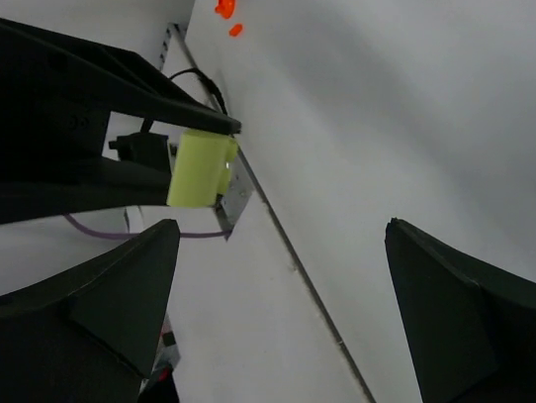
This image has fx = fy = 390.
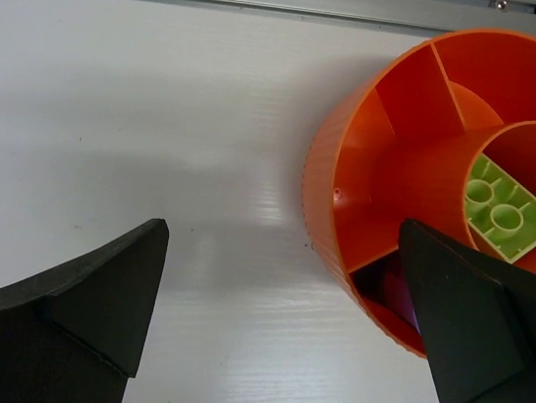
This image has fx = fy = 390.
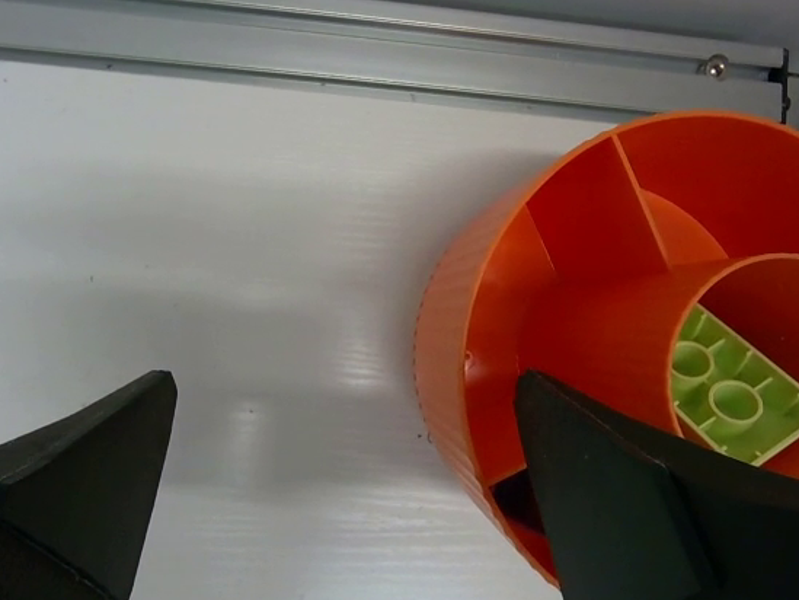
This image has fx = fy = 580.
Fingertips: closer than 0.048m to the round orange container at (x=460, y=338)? Yes
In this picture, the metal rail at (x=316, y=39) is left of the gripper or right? Left
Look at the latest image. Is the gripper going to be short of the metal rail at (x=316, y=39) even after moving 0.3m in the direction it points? No
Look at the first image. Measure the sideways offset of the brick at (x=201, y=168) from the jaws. 0.035m to the left
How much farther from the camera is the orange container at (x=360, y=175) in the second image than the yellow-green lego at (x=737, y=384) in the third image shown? 0.075m
